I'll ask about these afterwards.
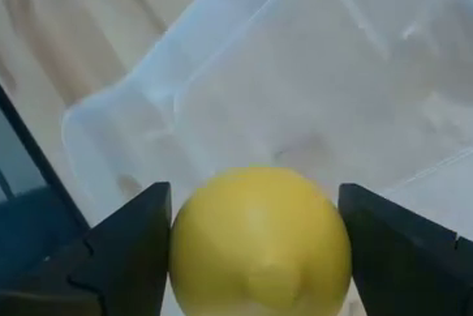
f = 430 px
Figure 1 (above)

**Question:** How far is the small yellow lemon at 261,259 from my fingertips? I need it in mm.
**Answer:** 27 millimetres in a straight line.

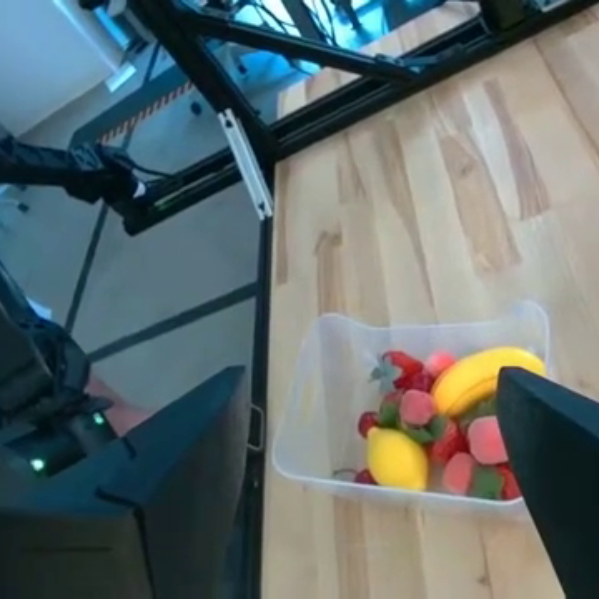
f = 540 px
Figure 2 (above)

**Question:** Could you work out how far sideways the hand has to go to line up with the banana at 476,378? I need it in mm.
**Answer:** 93 millimetres to the right.

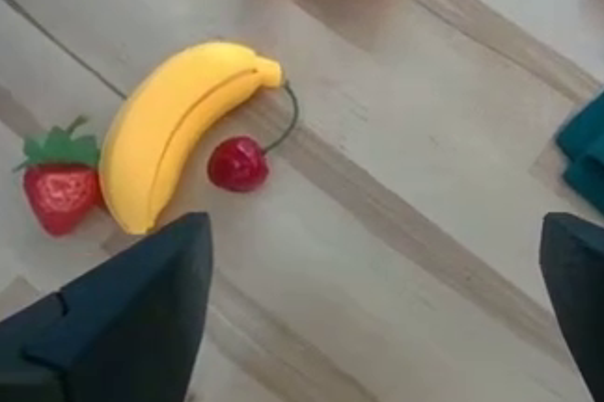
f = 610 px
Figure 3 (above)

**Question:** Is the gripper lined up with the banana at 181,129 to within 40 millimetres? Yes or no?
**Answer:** No.

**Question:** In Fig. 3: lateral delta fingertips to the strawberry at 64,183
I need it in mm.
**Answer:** 124 millimetres to the left or so.

